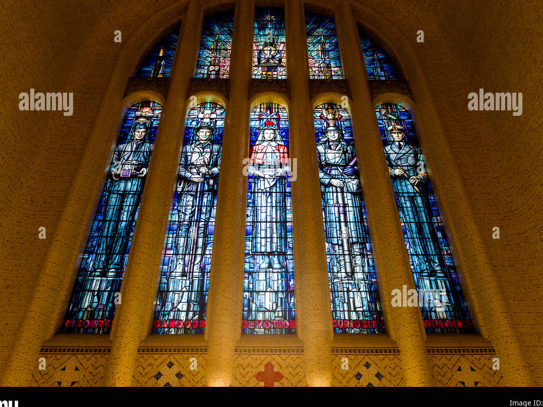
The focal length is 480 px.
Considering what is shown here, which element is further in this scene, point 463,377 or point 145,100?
point 145,100

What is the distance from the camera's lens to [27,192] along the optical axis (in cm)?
756

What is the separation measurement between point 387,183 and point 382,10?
5381mm

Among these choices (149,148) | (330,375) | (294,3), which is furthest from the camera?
(294,3)

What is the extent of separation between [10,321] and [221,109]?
508cm

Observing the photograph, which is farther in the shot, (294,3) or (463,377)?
(294,3)

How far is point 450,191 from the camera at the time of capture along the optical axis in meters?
7.75

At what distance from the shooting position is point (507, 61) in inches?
322

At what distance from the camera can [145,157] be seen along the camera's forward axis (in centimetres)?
848

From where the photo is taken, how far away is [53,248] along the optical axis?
683cm

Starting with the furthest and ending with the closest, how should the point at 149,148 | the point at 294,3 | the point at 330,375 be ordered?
1. the point at 294,3
2. the point at 149,148
3. the point at 330,375

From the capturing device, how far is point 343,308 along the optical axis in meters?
6.80

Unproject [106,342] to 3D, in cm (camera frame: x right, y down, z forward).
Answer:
(-214, 180, 630)

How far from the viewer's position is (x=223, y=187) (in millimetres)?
7431

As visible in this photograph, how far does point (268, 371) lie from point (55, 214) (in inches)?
158

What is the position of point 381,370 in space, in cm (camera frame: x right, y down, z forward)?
(137, 208, 606)

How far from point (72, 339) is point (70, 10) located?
6436mm

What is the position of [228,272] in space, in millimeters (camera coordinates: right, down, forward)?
(-575, 922, 6499)

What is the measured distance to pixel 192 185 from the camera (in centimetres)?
800

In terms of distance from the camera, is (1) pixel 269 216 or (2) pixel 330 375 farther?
(1) pixel 269 216

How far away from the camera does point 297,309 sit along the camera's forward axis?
21.5ft

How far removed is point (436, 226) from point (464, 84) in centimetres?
342

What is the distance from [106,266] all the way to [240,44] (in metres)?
5.26
